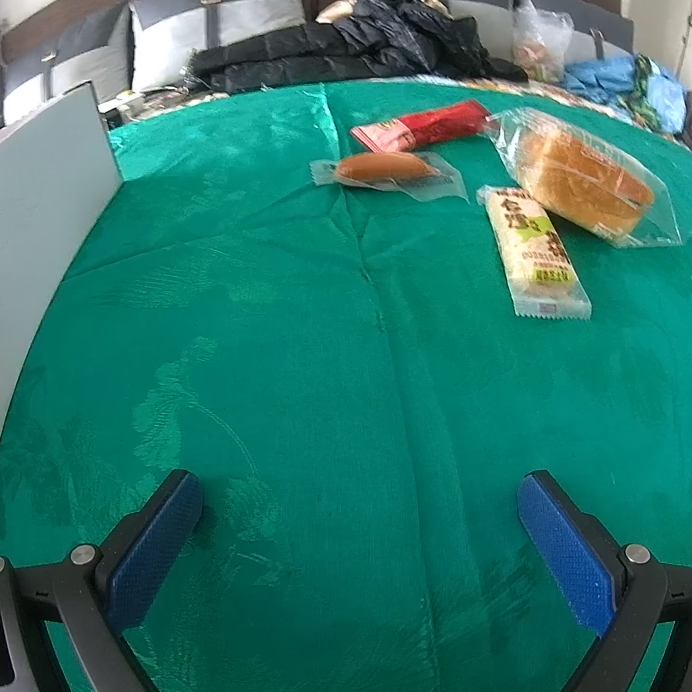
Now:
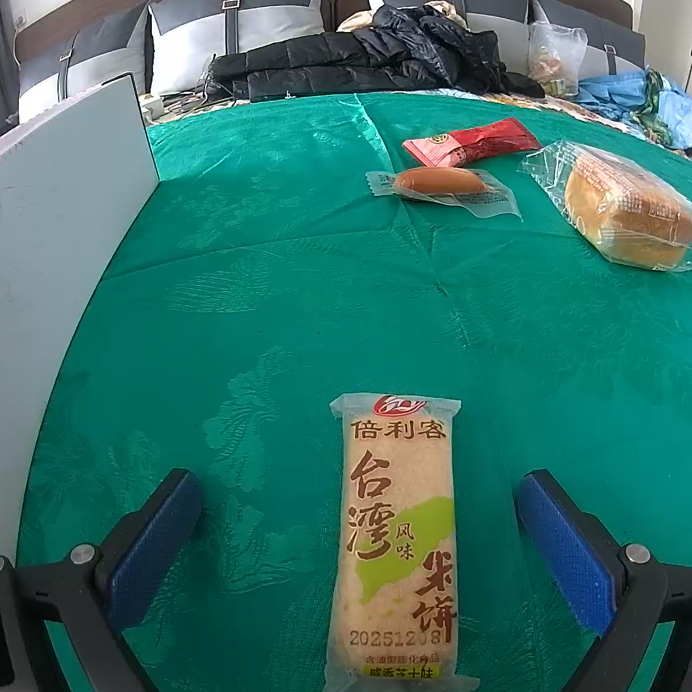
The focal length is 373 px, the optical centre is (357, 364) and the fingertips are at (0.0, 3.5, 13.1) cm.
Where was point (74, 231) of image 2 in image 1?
[34, 238]
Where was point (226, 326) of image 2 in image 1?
[167, 319]
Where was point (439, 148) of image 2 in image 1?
[387, 134]
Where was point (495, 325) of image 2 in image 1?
[415, 310]
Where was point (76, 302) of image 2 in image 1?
[39, 301]
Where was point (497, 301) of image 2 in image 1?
[422, 285]
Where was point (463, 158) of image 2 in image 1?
[412, 142]
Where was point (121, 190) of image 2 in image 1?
[81, 194]
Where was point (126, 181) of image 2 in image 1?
[86, 185]
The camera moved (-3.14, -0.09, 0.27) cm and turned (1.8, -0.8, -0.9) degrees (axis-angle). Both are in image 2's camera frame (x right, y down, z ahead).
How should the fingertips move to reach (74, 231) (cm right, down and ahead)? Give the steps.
In image 1: (34, 238)
Lens distortion: too large to triangulate
Depth ≈ 14.5 cm
Right of the camera ≈ -15.0 cm
Down from the camera ≈ -7.0 cm
Offset = (right, down, depth) - fingertips = (-15.0, -7.0, 14.5) - (0.0, 3.5, 13.1) = (-15.0, -10.5, 1.4) cm
Would closing now pinch that exact spot? no
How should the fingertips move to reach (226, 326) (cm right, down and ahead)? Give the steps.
In image 1: (167, 319)
Lens distortion: too large to triangulate
Depth ≈ 15.2 cm
Right of the camera ≈ -5.6 cm
Down from the camera ≈ -1.6 cm
Offset = (right, down, depth) - fingertips = (-5.6, -1.6, 15.2) - (0.0, 3.5, 13.1) = (-5.6, -5.1, 2.1) cm
Would closing now pinch that exact spot? no
